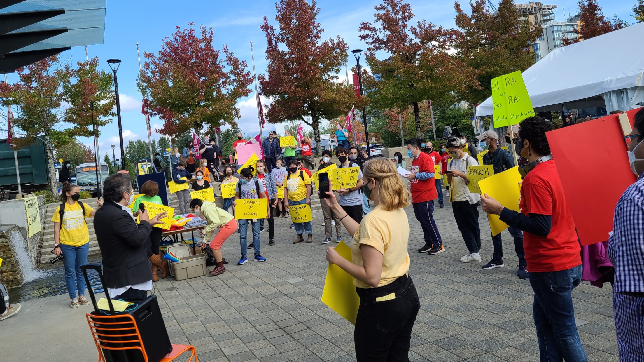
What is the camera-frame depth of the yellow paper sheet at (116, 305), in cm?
364.5
